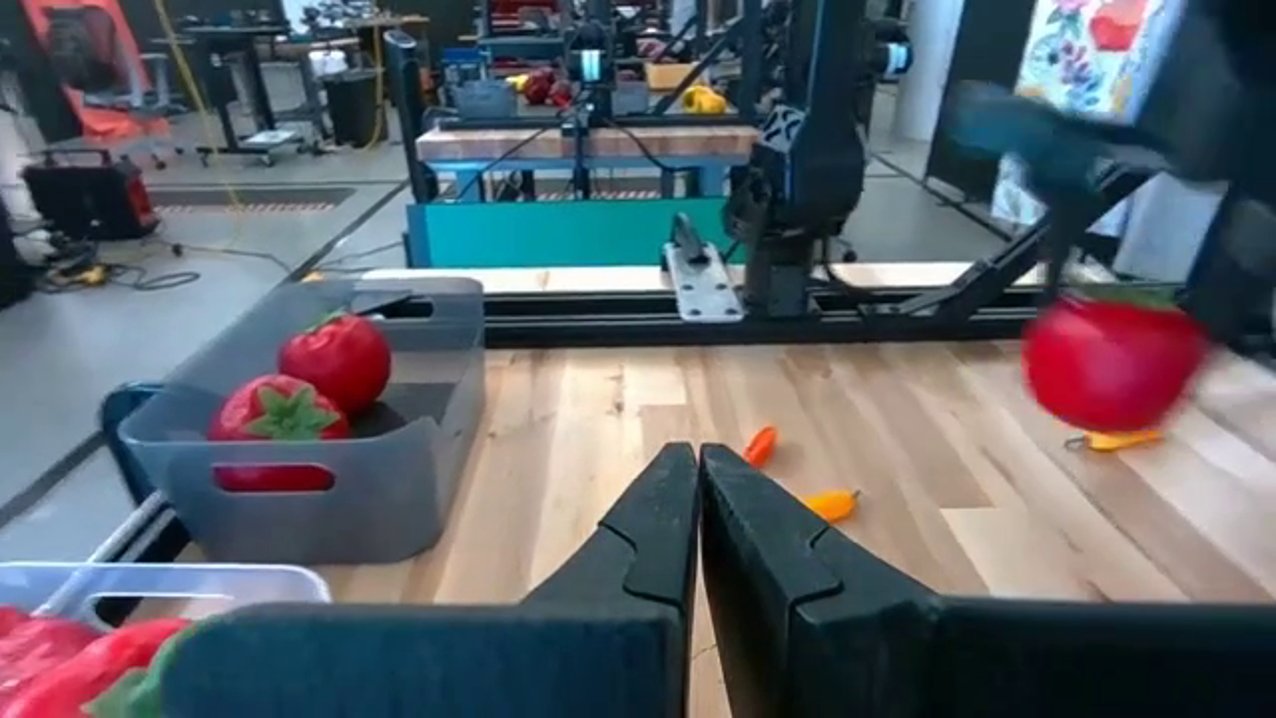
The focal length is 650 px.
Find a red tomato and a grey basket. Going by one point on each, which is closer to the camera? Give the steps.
Red tomato: pixel (333, 356), depth: about 38.9 cm
Grey basket: pixel (369, 521), depth: about 31.3 cm
Depths: 31.3 < 38.9
Answer: grey basket
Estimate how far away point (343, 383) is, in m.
0.391
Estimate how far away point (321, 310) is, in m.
0.444
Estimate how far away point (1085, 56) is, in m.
2.861
